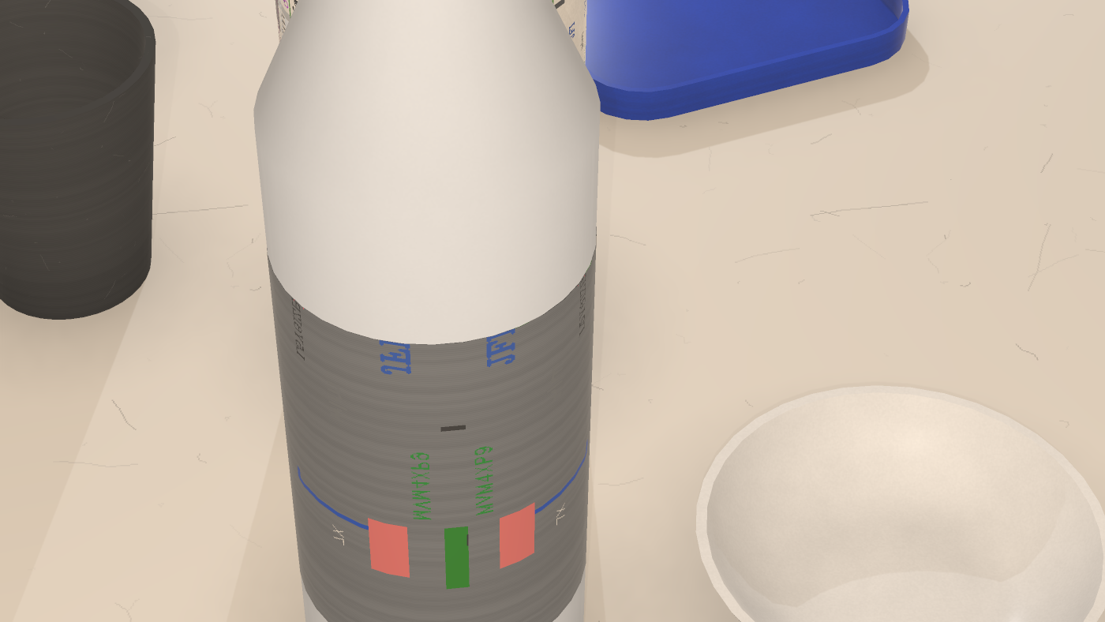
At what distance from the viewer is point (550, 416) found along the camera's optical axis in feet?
1.64

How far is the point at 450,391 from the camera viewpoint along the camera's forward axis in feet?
1.57

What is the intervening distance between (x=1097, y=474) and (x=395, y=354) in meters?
0.27

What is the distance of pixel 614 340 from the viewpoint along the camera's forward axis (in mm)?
689

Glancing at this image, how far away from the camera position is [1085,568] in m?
0.59

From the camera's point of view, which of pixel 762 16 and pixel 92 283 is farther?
pixel 762 16

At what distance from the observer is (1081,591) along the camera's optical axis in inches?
23.21

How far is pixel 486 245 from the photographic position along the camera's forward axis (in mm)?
452

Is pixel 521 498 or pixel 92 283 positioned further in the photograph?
pixel 92 283

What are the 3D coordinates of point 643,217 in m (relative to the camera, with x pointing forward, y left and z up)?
(0.735, -0.031, 0.032)

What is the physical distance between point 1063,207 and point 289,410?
0.34 m

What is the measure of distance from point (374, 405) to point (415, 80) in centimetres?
8.4

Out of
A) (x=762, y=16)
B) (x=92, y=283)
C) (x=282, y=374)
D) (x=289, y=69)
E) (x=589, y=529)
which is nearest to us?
(x=289, y=69)

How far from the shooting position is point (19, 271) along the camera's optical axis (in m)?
0.68

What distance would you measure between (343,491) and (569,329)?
2.71 inches

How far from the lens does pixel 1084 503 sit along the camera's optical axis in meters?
0.61

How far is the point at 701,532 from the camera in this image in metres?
0.59

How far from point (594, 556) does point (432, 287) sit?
0.18 meters

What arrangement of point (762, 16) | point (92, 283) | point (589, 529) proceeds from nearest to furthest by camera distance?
point (589, 529) → point (92, 283) → point (762, 16)

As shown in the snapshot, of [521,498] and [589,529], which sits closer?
[521,498]

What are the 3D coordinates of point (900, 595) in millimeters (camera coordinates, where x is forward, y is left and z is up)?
(607, -98, -80)

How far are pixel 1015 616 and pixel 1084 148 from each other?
0.23 metres

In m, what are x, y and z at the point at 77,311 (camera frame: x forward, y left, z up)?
(0.692, 0.153, 0.000)
